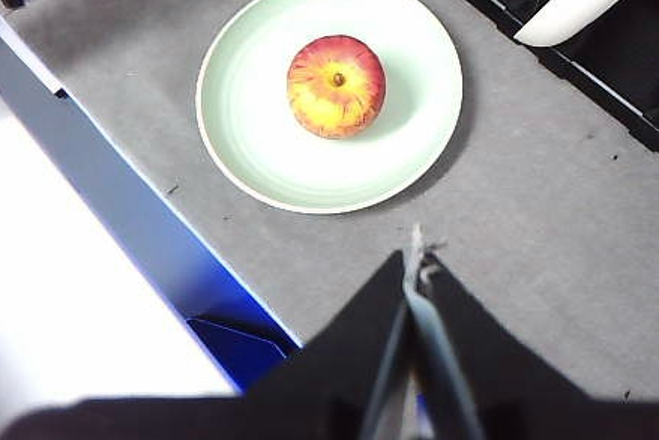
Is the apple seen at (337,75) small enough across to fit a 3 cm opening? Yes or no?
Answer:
no
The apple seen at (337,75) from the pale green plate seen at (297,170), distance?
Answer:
8.2 cm
